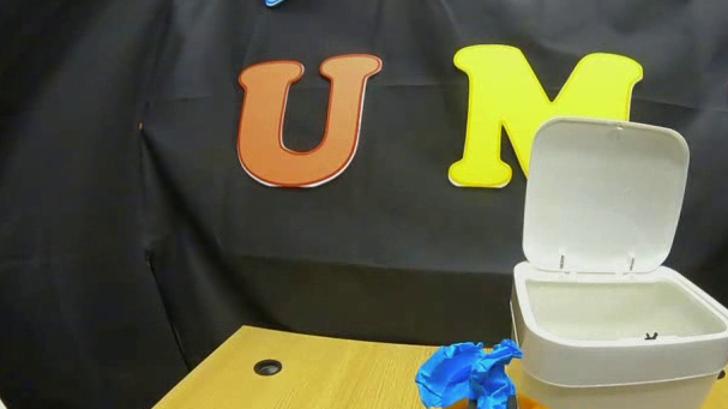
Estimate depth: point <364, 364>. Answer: 663 millimetres
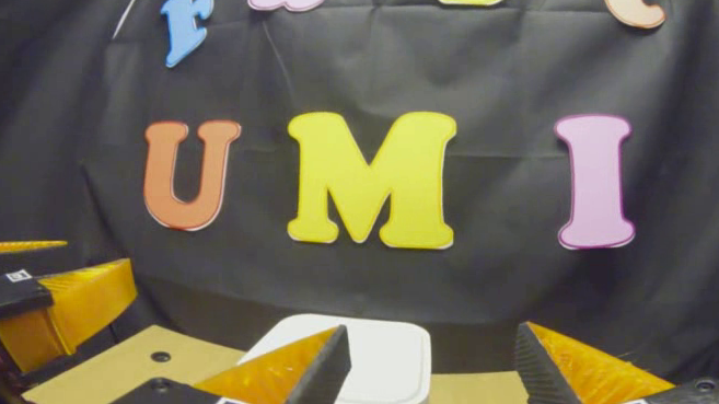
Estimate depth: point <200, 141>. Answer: 788 millimetres
